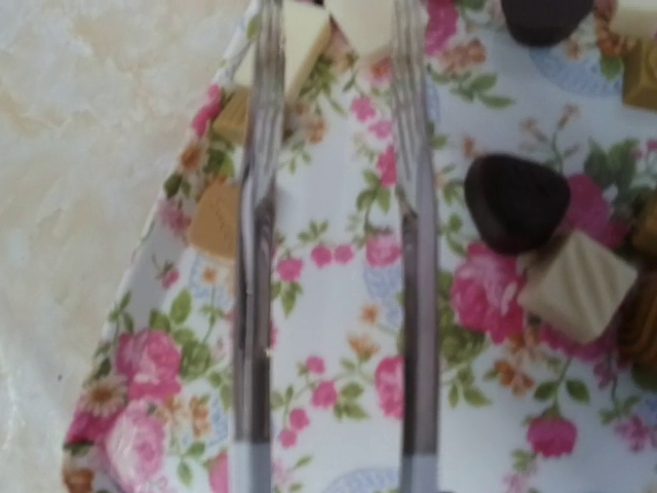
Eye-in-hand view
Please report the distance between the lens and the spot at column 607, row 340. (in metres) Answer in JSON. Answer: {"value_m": 0.150}
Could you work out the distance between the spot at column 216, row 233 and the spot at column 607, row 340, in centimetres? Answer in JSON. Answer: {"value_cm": 13.1}
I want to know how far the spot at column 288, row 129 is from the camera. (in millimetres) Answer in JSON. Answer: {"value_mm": 183}
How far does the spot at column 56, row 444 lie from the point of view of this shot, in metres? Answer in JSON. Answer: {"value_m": 0.186}
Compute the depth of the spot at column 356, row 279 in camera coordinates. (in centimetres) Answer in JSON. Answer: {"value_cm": 16.9}
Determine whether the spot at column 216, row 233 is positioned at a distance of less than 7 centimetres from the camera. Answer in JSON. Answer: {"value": false}
